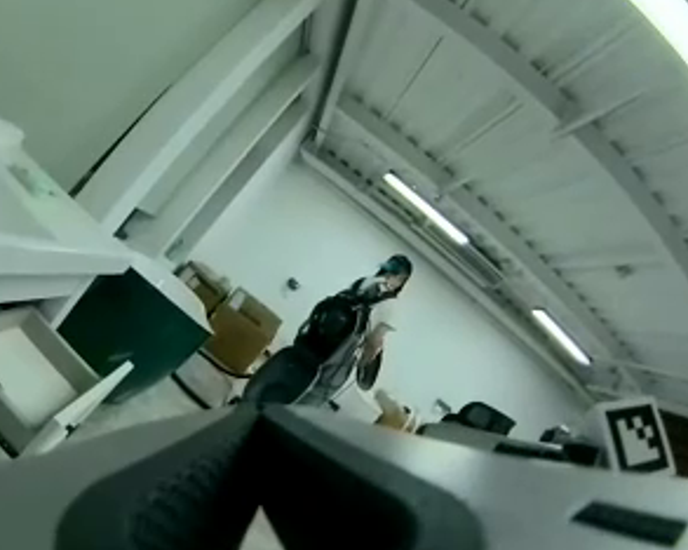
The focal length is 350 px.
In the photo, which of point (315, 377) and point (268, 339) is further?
point (268, 339)

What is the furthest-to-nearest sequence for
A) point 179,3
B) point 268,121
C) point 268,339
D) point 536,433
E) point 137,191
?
1. point 536,433
2. point 268,339
3. point 268,121
4. point 137,191
5. point 179,3

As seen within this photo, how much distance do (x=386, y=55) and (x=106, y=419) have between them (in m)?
3.061

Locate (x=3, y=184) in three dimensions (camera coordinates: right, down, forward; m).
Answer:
(-0.617, -0.155, 0.446)

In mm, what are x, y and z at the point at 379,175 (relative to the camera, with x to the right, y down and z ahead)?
(479, -1277, 4495)

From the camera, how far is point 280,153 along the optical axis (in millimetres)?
3682

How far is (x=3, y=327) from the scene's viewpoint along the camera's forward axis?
49.6 centimetres

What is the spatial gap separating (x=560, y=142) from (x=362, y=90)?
5.994 feet

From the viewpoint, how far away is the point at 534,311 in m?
4.263

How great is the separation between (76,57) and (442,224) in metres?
3.723

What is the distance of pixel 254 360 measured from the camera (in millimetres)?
3326

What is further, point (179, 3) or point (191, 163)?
point (191, 163)

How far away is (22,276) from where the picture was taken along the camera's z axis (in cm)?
40.8

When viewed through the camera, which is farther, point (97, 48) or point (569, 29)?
point (569, 29)

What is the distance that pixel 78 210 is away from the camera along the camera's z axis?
65.1cm

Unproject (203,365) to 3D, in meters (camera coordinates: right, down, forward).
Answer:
(-1.090, 0.743, 2.630)

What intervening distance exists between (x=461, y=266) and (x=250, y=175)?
10.033 feet

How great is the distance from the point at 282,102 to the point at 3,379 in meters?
2.669

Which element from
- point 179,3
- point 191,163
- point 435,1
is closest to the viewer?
point 179,3

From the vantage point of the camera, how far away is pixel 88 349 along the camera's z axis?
1180 millimetres

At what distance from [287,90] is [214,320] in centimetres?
214.8

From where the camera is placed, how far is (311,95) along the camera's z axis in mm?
3289

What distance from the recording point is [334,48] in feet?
8.375
